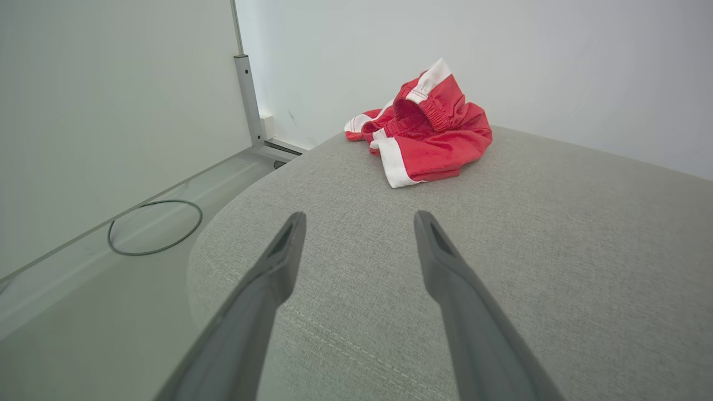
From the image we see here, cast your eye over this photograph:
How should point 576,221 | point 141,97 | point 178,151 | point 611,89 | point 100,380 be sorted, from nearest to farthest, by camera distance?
point 576,221 → point 100,380 → point 611,89 → point 141,97 → point 178,151

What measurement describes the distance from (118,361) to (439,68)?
0.734 meters

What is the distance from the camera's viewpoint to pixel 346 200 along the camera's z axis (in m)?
0.294

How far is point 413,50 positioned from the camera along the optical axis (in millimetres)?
655

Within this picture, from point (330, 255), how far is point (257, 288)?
171mm

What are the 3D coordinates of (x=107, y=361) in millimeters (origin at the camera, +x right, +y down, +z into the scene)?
(-467, 279, 477)

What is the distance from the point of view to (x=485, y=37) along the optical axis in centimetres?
57.0

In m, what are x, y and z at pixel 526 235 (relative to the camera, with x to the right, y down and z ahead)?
(0.159, 0.021, 0.247)

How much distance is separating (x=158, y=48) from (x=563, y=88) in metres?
0.911

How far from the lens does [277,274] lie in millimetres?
79

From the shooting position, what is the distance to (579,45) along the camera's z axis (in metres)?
0.497

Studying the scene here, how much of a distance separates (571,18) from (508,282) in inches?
23.06

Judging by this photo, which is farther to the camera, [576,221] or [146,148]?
[146,148]

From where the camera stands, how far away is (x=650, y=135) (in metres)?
0.503

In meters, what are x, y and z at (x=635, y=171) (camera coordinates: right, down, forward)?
(0.378, -0.056, 0.342)

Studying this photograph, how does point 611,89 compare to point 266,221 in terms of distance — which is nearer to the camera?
point 266,221

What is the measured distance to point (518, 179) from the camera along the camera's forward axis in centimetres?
31.5

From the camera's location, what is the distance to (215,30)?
0.712 metres

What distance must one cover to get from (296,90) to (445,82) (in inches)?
26.37

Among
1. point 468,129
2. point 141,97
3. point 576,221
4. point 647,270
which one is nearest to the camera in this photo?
point 647,270

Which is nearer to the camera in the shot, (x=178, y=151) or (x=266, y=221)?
(x=266, y=221)

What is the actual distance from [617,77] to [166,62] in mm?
983

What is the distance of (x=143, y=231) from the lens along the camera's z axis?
76.1cm
